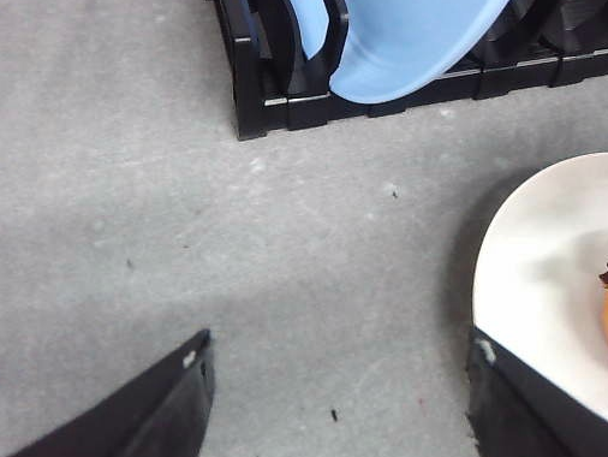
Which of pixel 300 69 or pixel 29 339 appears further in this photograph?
pixel 300 69

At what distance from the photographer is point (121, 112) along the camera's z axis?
1.043ft

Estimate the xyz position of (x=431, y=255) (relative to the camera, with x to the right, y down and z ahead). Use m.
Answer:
(0.071, 0.015, 0.299)

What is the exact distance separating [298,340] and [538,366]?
0.403ft

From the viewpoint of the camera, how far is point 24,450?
82 mm

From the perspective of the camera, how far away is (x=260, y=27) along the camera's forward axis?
0.333 m

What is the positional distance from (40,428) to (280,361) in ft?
0.353

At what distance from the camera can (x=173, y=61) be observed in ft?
1.099

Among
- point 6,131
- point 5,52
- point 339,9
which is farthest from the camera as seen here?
point 5,52

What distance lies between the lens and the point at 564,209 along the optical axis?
315 millimetres

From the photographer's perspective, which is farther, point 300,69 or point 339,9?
point 300,69

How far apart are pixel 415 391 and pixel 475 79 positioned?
19.1cm

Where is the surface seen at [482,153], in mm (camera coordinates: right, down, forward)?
(110, -46, 329)

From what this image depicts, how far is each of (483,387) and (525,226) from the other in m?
0.216

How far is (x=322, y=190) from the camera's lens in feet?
1.014

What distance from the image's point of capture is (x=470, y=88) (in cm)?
33.7

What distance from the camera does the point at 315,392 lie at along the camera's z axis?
266 millimetres

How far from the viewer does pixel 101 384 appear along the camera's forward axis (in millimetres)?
259

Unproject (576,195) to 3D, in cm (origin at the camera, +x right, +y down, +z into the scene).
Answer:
(16.4, -2.0, 32.0)

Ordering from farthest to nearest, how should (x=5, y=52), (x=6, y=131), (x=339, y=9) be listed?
(x=5, y=52), (x=6, y=131), (x=339, y=9)

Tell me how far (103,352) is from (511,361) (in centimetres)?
20.9

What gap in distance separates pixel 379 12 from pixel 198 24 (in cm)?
11.8

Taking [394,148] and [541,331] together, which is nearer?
[541,331]
